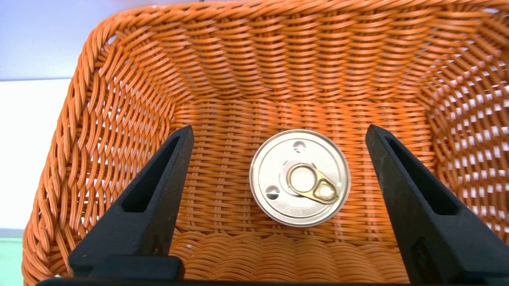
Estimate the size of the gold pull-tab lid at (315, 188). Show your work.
Actual size ≈ 3.8 cm
Edge pixels: (290, 167), (333, 203)
Apparent size = √((333 − 290)² + (203 − 167)²) = 56 px
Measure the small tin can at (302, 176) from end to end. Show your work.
Actual size ≈ 7.2 cm
Edge pixels: (253, 193), (346, 162)
Apparent size = √((346 − 253)² + (193 − 162)²) = 98 px
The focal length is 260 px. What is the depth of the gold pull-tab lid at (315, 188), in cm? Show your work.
Distance = focal length × actual size ÷ apparent size = 260 × 3.8 ÷ 56 = 17.6 cm
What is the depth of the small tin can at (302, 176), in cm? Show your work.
Distance = focal length × actual size ÷ apparent size = 260 × 7.2 ÷ 98 = 19.1 cm
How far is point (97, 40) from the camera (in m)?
0.192
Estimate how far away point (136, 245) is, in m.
0.067
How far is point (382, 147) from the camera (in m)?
0.109
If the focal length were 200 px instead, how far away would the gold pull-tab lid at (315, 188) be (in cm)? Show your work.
Distance = focal length × actual size ÷ apparent size = 200 × 3.8 ÷ 56 = 13.6 cm
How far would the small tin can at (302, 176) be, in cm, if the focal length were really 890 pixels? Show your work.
Distance = focal length × actual size ÷ apparent size = 890 × 7.2 ÷ 98 = 65.4 cm
